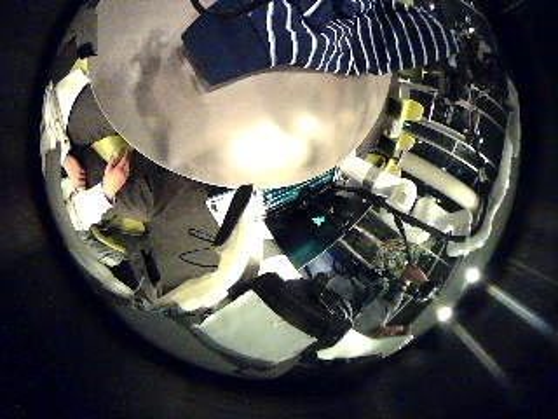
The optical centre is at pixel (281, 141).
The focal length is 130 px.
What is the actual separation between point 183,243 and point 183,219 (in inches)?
14.32

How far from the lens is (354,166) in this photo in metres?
0.47

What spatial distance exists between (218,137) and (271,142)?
90mm

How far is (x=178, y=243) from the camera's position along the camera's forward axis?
3.007 ft

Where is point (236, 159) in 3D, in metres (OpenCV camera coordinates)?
(-0.072, 0.030, 0.207)

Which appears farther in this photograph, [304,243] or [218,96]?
[304,243]

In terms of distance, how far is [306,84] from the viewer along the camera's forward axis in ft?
0.75

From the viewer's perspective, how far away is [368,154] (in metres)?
2.56

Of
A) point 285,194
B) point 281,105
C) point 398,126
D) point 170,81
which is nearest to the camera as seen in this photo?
point 170,81

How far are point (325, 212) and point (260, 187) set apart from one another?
256 millimetres

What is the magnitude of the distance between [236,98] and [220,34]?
0.09 meters

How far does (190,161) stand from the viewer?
166 millimetres

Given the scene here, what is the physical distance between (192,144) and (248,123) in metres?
0.09

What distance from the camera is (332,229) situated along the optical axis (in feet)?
1.19

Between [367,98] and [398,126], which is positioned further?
[398,126]

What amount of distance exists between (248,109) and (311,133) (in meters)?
0.15

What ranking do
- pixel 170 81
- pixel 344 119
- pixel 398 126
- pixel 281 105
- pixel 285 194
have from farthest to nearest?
pixel 398 126
pixel 285 194
pixel 344 119
pixel 281 105
pixel 170 81

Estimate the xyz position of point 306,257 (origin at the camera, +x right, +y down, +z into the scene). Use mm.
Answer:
(69, 319, 283)

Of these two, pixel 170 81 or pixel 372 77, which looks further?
pixel 372 77

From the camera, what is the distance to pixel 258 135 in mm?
215

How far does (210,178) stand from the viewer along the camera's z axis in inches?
7.50

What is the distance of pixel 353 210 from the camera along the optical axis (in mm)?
419

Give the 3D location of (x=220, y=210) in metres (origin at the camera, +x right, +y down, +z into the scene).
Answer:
(-0.146, 0.167, 0.279)
